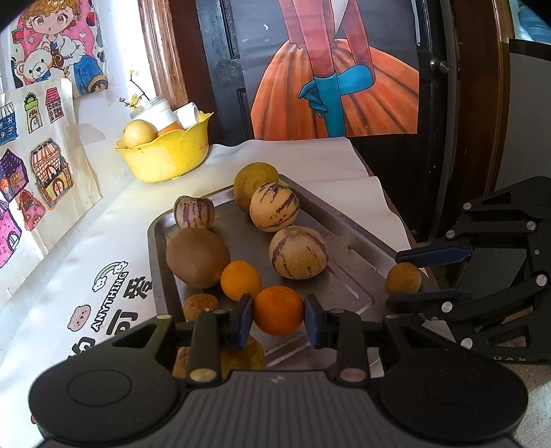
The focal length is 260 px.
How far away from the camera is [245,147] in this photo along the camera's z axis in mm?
544

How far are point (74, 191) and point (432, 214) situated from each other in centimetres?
125.0

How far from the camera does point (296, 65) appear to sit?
0.641 m

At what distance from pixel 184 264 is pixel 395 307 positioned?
168 mm

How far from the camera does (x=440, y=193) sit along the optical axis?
0.918m

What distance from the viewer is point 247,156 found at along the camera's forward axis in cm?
49.8

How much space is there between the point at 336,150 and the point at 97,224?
470mm

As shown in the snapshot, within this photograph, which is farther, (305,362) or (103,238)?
(103,238)

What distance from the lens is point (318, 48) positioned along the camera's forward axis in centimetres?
60.7

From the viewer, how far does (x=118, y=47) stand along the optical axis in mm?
384

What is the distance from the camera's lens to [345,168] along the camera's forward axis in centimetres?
39.7

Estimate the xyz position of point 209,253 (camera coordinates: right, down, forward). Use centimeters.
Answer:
(-5.7, 1.3, 21.1)

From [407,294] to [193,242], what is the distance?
0.174 meters

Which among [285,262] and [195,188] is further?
[195,188]

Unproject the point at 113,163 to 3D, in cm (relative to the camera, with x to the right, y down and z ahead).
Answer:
(-34.4, -15.7, 43.9)

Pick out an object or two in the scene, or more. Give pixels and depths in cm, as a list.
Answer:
- yellow bowl [168, 157]: 40.8 cm
- large brown kiwi-like fruit [197, 256]: 20.7 cm
- steel tray [347, 237]: 24.6 cm
- yellow-green fruit [255, 181]: 29.4 cm
- white-covered desk [103, 241]: 32.7 cm

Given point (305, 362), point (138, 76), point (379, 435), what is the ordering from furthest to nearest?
1. point (138, 76)
2. point (305, 362)
3. point (379, 435)

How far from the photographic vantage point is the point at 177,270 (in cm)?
20.8
